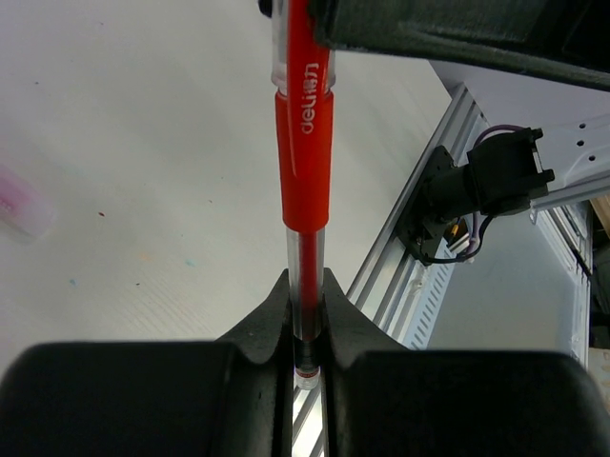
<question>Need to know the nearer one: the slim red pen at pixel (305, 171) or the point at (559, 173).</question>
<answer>the slim red pen at pixel (305, 171)</answer>
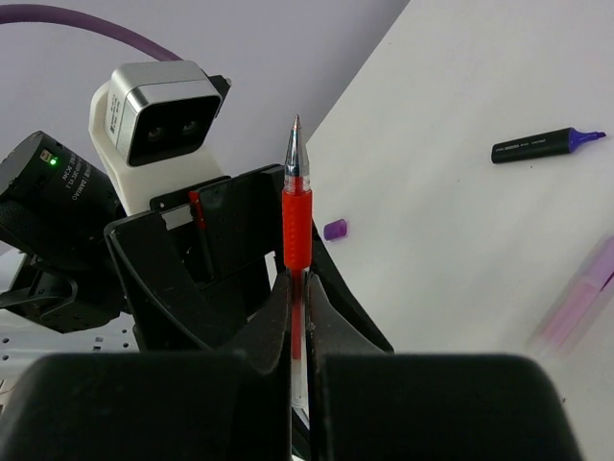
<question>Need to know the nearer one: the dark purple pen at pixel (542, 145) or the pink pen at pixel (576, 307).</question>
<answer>the pink pen</answer>
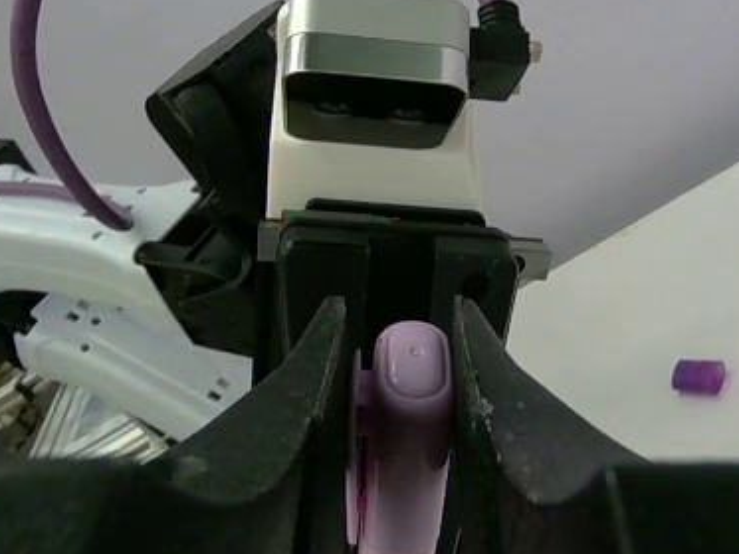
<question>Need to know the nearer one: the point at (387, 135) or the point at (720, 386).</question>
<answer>the point at (387, 135)</answer>
